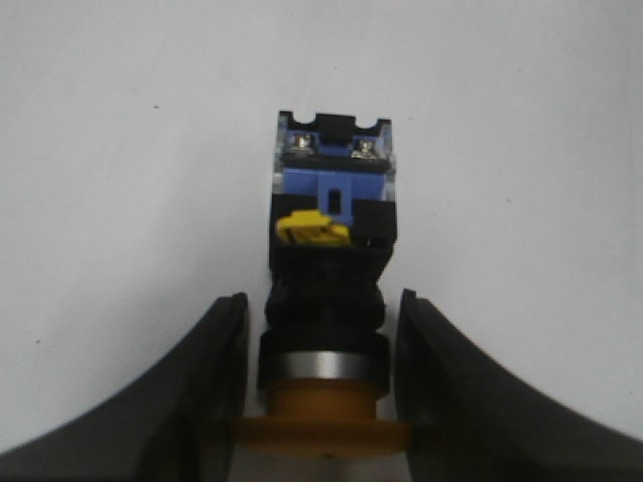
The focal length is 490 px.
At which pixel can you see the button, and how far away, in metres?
(332, 201), 0.120 metres

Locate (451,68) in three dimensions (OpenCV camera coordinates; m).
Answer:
(0.049, -0.057, 0.187)

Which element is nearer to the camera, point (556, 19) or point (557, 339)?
point (557, 339)

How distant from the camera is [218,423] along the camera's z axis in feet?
0.316

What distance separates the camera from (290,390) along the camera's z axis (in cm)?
10.5

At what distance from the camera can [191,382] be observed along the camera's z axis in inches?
3.17

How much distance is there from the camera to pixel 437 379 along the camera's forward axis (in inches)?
3.51

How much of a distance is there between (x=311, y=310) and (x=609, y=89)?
0.501 ft

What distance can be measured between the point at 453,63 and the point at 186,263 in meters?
0.123

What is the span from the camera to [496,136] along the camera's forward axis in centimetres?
17.4

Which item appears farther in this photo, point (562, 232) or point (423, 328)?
point (562, 232)

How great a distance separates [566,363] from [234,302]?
0.309 ft

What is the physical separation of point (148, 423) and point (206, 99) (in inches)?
4.93

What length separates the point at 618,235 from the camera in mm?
159

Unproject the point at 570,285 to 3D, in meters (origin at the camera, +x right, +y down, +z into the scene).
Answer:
(0.075, 0.020, 0.150)

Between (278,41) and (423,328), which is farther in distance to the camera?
(278,41)

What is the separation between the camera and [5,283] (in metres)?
0.136

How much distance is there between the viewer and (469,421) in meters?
0.073
